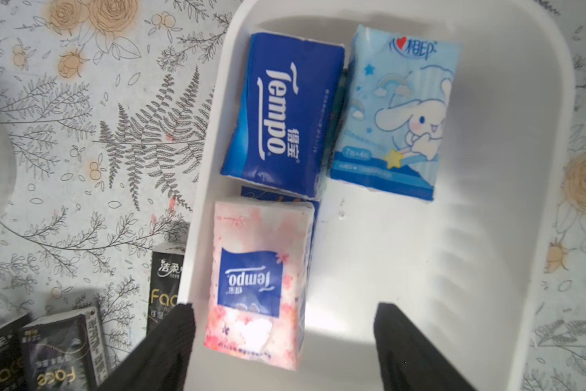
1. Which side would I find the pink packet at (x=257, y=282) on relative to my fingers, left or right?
Left.
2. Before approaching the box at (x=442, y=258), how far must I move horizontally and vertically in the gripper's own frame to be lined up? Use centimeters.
Right: 10.7 cm / down: 4.6 cm.
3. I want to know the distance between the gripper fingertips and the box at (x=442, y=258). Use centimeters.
Roughly 13.8 cm.
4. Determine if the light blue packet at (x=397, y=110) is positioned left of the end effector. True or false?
False.
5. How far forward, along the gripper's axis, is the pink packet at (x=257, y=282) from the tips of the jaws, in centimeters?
Roughly 3.1 cm.
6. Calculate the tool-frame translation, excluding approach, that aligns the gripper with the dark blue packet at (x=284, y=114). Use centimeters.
Left: 0.1 cm / up: 5.0 cm.
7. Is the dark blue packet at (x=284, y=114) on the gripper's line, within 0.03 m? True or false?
False.
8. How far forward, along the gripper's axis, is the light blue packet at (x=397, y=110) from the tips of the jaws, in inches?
Roughly 2.4 in.
